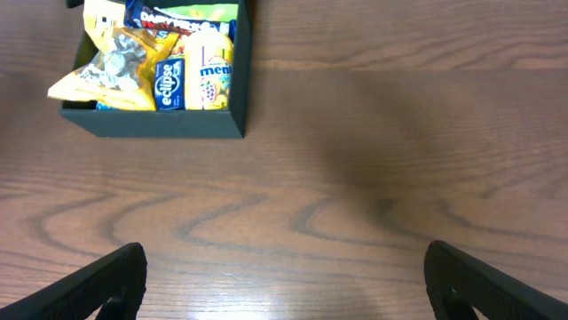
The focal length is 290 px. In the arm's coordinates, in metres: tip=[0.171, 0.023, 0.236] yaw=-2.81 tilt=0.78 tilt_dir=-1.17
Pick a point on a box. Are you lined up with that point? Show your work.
Box: pixel (176, 124)
Where the gripper would land if lowered vertically: (295, 264)
Gap right in the picture ≈ -0.139 m
Gap up in the picture ≈ 0.155 m
Picture right, in the arm's axes = (cos(yaw), sin(yaw)) = (cos(-2.81), sin(-2.81)) = (-0.946, -0.326)
Picture up, in the arm's axes = (-sin(yaw), cos(yaw)) = (0.326, -0.946)
Move = gap right · picture right + gap up · picture up = -0.139 · (-0.946, -0.326) + 0.155 · (0.326, -0.946) = (0.182, -0.101) m
New position = tip + move = (0.171, 0.023) + (0.182, -0.101) = (0.353, -0.078) m
Length of the move = √(0.182² + (-0.101)²) = 0.208 m
Lined up (within 0.02 m)? 0.208 ≥ 0.02, so no
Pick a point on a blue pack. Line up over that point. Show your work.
Blue pack: pixel (169, 85)
Where the gripper would land if lowered vertically: (295, 264)
Gap right in the picture ≈ -0.148 m
Gap up in the picture ≈ 0.199 m
Picture right, in the arm's axes = (cos(yaw), sin(yaw)) = (cos(-2.81), sin(-2.81)) = (-0.946, -0.326)
Picture up, in the arm's axes = (-sin(yaw), cos(yaw)) = (0.326, -0.946)
Move = gap right · picture right + gap up · picture up = -0.148 · (-0.946, -0.326) + 0.199 · (0.326, -0.946) = (0.205, -0.140) m
New position = tip + move = (0.171, 0.023) + (0.205, -0.140) = (0.376, -0.117) m
Length of the move = √(0.205² + (-0.140)²) = 0.248 m
Lined up before moving (within 0.02 m)? 0.248 ≥ 0.02, so no
